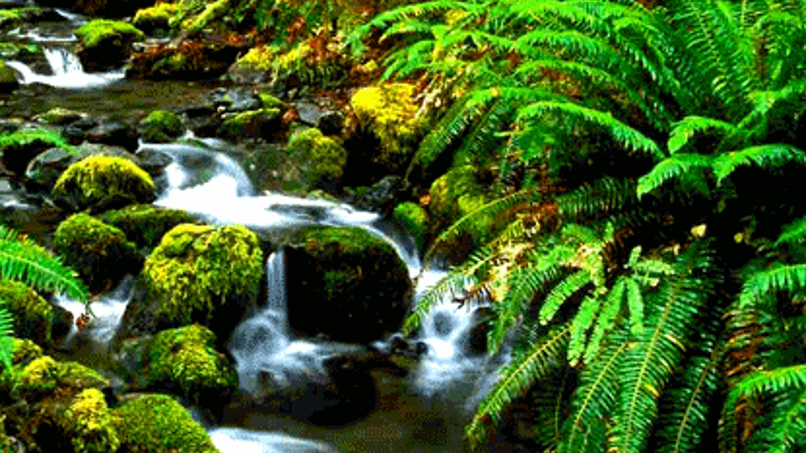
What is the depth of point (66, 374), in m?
3.90
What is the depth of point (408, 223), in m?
5.21
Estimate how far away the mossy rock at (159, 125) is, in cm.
656.2
